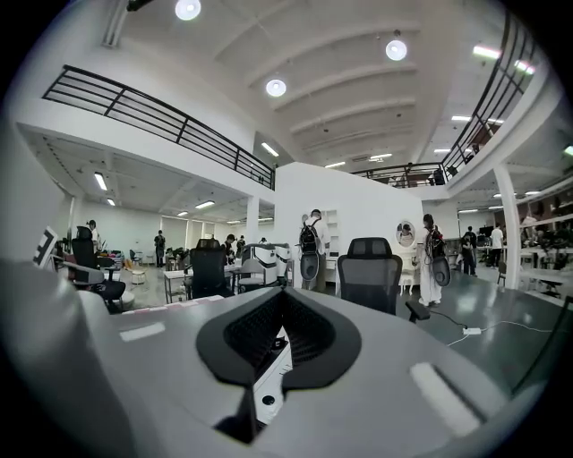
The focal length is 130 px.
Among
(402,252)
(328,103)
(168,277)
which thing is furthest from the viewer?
(328,103)

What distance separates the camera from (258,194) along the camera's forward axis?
3.921 metres

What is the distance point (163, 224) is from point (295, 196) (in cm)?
630.8

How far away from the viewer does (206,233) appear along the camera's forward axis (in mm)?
6244

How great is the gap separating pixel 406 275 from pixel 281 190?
4036 millimetres

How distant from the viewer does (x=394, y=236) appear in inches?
100.63

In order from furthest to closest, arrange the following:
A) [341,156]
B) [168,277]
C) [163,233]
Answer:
[341,156]
[163,233]
[168,277]

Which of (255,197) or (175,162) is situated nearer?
(175,162)

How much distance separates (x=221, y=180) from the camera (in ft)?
9.496

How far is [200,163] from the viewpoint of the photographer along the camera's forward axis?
244.2 cm

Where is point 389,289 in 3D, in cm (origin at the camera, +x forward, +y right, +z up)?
(83.9, 82.2, -50.1)

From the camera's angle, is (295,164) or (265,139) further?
(265,139)

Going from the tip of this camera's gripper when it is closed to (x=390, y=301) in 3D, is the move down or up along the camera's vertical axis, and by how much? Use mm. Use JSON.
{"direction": "down", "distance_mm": 534}

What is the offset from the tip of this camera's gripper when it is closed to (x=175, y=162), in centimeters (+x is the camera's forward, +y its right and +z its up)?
(188.6, -201.7, 122.9)

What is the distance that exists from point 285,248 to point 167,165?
10.654 feet

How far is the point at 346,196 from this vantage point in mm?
3240

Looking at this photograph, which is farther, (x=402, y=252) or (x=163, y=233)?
(x=163, y=233)

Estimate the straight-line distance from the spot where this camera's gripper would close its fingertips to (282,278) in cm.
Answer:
347.3

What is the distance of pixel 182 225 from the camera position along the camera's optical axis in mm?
5924

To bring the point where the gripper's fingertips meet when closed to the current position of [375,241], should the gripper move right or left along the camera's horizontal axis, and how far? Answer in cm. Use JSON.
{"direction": "right", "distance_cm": 76.2}

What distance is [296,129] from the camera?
18.529 ft

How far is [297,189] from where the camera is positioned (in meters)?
4.017

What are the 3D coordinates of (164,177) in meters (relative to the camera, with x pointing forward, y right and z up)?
(2.639, -3.022, 1.202)

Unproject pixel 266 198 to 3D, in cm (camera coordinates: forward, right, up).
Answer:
(422.6, -57.3, 86.2)

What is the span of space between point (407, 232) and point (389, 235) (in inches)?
18.31

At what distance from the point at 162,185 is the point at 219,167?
2.033 metres

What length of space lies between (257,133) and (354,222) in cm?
471.3
